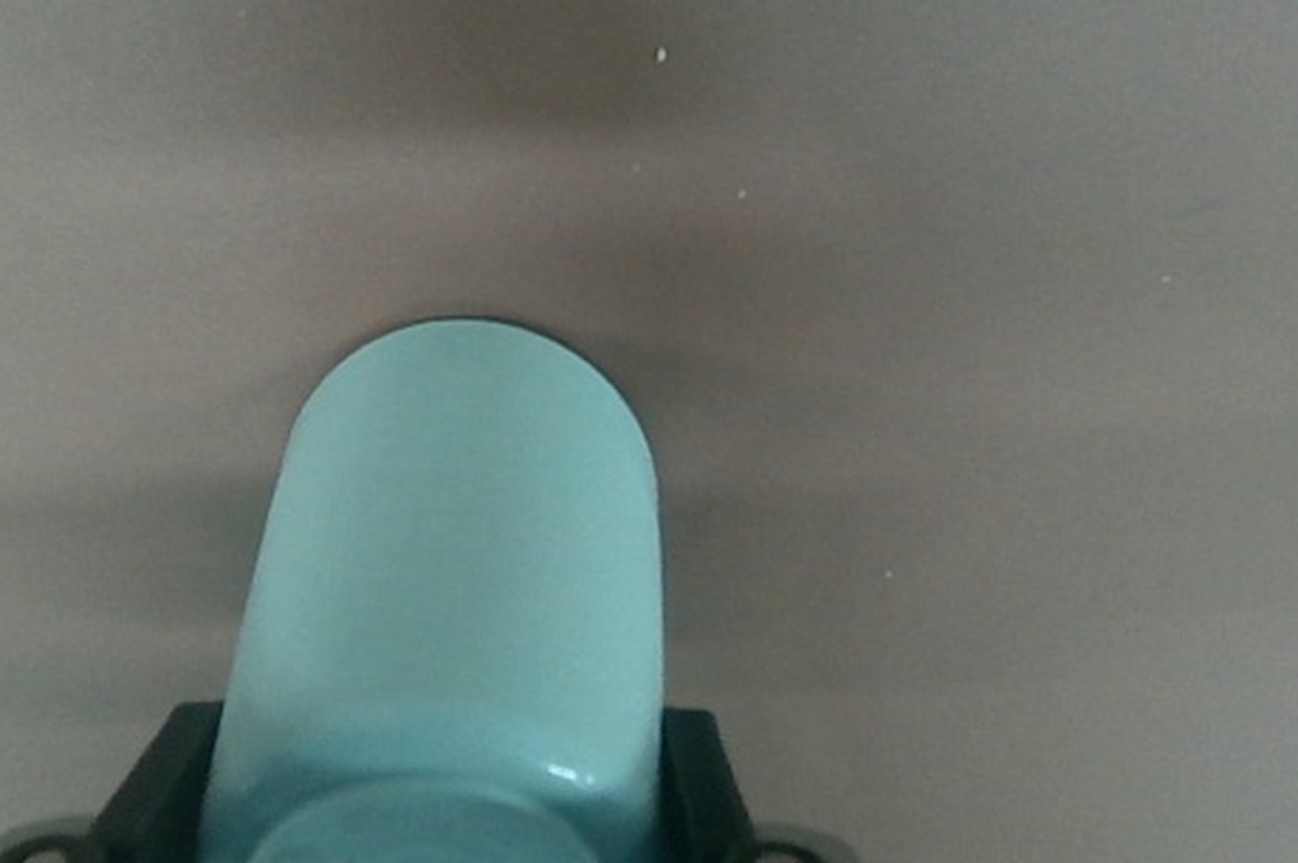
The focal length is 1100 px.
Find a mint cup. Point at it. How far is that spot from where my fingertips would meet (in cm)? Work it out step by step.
Where the fingertips would meet: pixel (451, 762), depth ≈ 16.4 cm
Mint cup: pixel (433, 847), depth ≈ 12.1 cm
Ahead = object depth - fingertip depth = 12.1 - 16.4 = -4.3 cm
Right of the fingertips ≈ 0.1 cm
Down from the fingertips ≈ -0.6 cm
Distance = √(ahead² + right² + down²) = √((-4.3)² + 0.1² + (-0.6)²) = 4.3 cm
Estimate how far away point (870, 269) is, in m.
0.180
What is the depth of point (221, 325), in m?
0.187
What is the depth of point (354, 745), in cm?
12.0
